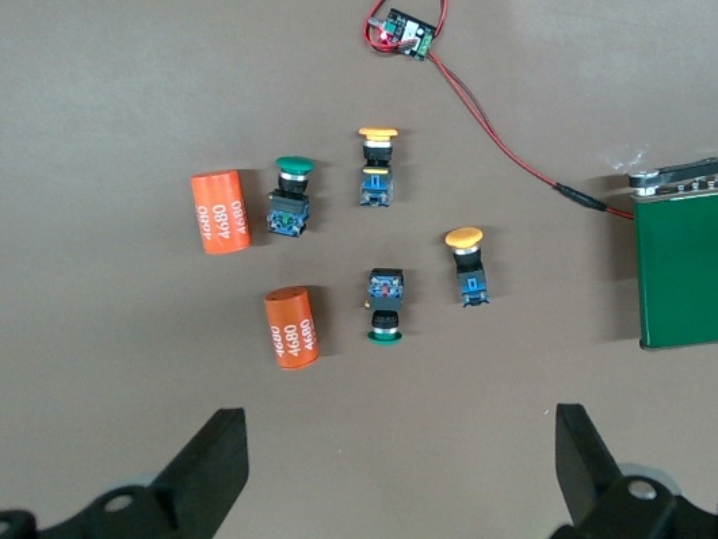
Input: Suppose a robot labels objects in order along a horizontal pass, and the orange cylinder near column 221, row 213 gets a later label than the yellow-capped button near column 465, row 237. Did it start at the right or left?
Output: right
Input: Working left-to-right across the frame, which of the orange cylinder near column 221, row 213 and the yellow-capped button near column 465, row 237 gets handled last, the yellow-capped button near column 465, row 237 or the orange cylinder near column 221, row 213?
Output: the yellow-capped button
